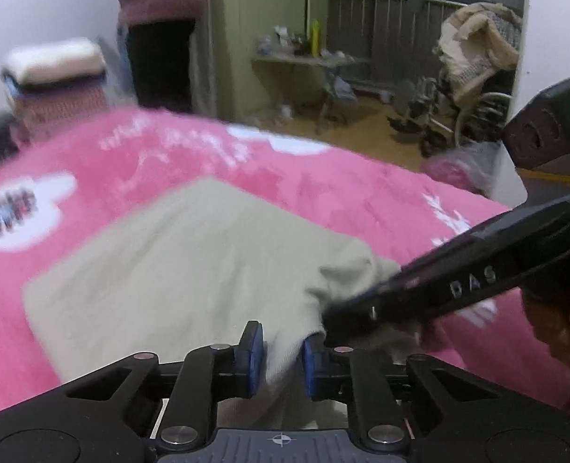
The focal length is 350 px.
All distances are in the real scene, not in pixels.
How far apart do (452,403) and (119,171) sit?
503 mm

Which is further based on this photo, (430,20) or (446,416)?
(430,20)

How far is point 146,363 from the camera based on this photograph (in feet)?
0.292

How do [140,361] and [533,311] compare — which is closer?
[140,361]

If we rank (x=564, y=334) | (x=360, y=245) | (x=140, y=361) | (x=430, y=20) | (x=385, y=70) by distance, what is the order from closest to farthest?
1. (x=140, y=361)
2. (x=564, y=334)
3. (x=360, y=245)
4. (x=430, y=20)
5. (x=385, y=70)

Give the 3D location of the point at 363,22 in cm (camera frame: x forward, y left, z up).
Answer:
(263.8, -68.2, 183.6)

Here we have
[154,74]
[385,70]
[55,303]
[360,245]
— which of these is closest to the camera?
[55,303]

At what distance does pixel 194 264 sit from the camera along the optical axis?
25.2cm

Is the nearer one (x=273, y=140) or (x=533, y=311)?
(x=533, y=311)

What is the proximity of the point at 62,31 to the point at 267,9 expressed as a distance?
4.115 ft

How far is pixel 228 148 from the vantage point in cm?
51.4

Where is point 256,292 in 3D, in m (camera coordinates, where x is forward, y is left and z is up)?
(0.229, 0.019, -0.040)

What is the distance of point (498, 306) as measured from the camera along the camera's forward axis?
25.7 cm

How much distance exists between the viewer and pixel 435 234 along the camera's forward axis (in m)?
0.336

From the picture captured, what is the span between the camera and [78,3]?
1.271 meters

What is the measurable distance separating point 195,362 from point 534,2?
4.508ft

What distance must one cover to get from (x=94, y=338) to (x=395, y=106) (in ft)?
6.746

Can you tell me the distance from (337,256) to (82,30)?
1.871 metres

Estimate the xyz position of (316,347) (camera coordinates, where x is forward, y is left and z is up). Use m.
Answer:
(0.117, -0.011, -0.040)

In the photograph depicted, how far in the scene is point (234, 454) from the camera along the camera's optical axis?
0.052 meters

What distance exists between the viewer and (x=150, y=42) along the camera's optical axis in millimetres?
1178

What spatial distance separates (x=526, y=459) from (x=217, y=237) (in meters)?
0.257

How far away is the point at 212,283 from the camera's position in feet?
0.777
